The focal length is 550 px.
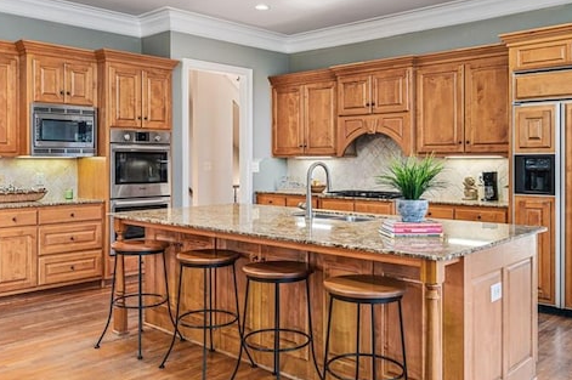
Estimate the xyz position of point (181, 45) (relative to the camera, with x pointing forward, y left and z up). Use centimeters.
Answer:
(605, 117, 162)

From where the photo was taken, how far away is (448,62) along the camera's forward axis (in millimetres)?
5483

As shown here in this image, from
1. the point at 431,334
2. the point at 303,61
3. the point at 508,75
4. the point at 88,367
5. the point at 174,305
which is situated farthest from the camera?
the point at 303,61

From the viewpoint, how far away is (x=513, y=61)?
4722 millimetres

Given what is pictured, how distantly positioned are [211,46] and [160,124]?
3.73ft

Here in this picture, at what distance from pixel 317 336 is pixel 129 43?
445 centimetres

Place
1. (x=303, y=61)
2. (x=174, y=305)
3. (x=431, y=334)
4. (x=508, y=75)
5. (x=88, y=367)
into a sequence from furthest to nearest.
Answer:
(x=303, y=61) → (x=508, y=75) → (x=174, y=305) → (x=88, y=367) → (x=431, y=334)

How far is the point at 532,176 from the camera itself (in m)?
4.68

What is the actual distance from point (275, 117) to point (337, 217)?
3.57 m

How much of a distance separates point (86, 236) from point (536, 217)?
4.18m

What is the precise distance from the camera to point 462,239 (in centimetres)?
278

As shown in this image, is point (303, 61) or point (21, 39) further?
point (303, 61)

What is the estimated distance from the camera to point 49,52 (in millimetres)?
5187

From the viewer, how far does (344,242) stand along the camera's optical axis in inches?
108

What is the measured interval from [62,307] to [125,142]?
5.78 feet

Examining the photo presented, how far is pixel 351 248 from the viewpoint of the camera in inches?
103

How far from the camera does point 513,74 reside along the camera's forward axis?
4724mm

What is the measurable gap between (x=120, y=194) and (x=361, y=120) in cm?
276

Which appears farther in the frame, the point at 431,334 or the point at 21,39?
the point at 21,39

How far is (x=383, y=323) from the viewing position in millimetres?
2869

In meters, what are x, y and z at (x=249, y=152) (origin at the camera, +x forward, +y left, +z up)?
(6.85, 0.46, 0.47)

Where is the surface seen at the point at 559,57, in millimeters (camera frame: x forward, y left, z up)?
(4454, -2224, 1080)

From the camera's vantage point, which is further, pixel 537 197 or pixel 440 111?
pixel 440 111
